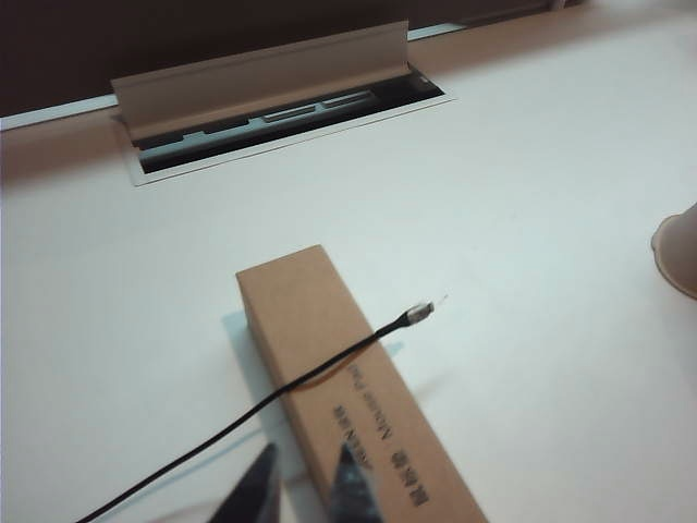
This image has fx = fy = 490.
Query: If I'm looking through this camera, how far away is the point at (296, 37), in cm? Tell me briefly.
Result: About 62.3 centimetres.
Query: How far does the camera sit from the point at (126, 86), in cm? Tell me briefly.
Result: 53.5 centimetres, roughly.
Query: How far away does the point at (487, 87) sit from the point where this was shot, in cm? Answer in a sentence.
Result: I'd estimate 65.4 centimetres.
